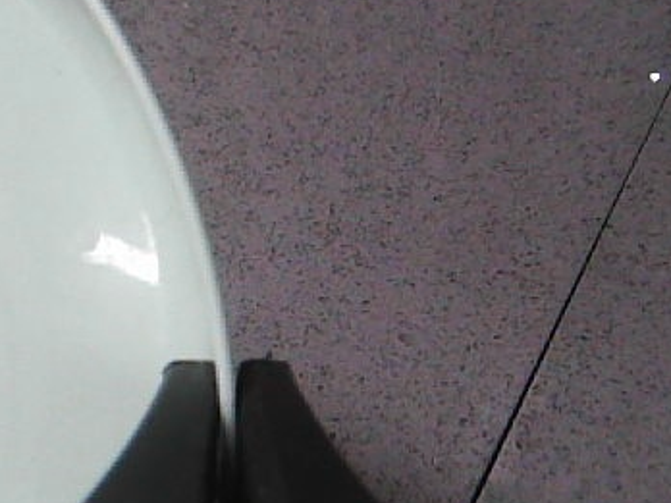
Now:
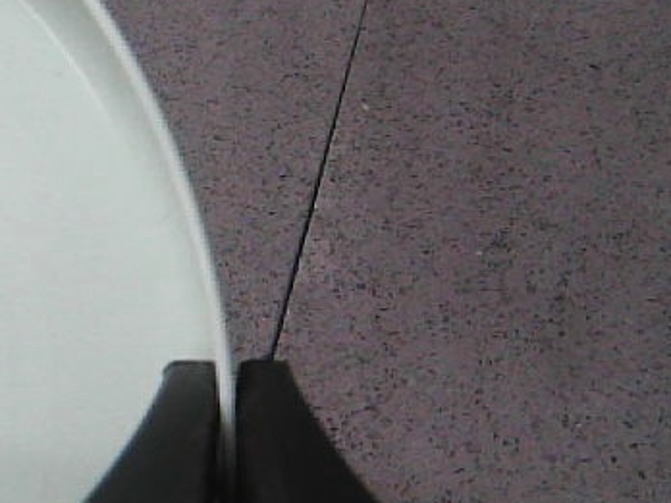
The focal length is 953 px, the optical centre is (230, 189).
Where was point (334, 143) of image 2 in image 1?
[533, 391]
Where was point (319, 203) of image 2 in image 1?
[495, 473]
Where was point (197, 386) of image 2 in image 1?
on the gripper
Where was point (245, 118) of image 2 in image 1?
[440, 319]
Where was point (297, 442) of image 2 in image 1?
on the gripper
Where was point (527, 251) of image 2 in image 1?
out of view
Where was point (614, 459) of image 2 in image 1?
out of view
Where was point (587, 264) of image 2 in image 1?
out of view
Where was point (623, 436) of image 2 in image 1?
out of view
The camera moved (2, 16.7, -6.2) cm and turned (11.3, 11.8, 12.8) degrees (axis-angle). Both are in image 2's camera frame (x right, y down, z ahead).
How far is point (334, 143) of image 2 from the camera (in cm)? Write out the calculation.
In image 1: (533, 391)
Lens distortion: small
With the camera's turn undone = (533, 391) rotated by (-11.3, -11.8, -12.8) degrees = (397, 529)
Disparity in y = 529 - 143 = 386 px
Pixels from centre = 529 - 189 = 340 px
Depth = (focal length * move down - pixels from centre * move ahead) / disparity = (953 * 16.7 - 340 * (-6.2)) / 386 = (15915.1 - (-2108)) / 386 = 18023.1 / 386 = 46.7 cm
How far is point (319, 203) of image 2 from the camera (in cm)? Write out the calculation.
In image 1: (495, 473)
Lens distortion: small
With the camera's turn undone = (495, 473) rotated by (-11.3, -11.8, -12.8) degrees = (384, 626)
Disparity in y = 626 - 203 = 423 px
Pixels from centre = 626 - 189 = 437 px
Depth = (focal length * move down - pixels from centre * move ahead) / disparity = (953 * 16.7 - 437 * (-6.2)) / 423 = (15915.1 - (-2709.4)) / 423 = 18624.5 / 423 = 44.0 cm
